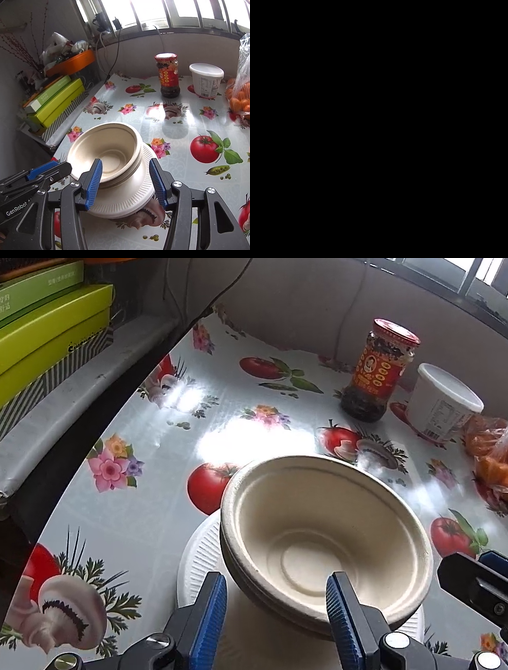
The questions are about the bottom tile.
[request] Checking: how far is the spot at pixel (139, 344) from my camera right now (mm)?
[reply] 469 mm
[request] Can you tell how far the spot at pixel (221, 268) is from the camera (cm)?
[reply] 50.7 cm
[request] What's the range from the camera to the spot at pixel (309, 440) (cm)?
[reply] 35.3 cm
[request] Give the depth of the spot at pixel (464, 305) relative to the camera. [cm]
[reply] 46.2 cm
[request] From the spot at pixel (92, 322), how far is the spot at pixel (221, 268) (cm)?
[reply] 26.3 cm
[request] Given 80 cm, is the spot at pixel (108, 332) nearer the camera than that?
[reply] yes
